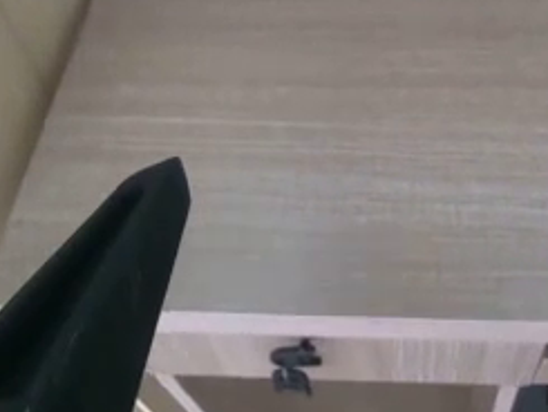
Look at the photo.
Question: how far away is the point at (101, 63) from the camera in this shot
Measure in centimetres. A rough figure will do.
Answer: Approximately 53 cm.

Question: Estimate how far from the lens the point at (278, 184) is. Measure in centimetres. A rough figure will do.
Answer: 46 cm or so.

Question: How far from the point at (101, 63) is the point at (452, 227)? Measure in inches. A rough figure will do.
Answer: I get 11 in.

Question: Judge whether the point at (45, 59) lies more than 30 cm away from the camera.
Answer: Yes

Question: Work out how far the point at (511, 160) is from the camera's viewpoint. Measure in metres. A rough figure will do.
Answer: Around 0.44 m.

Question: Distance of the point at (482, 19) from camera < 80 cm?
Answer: Yes

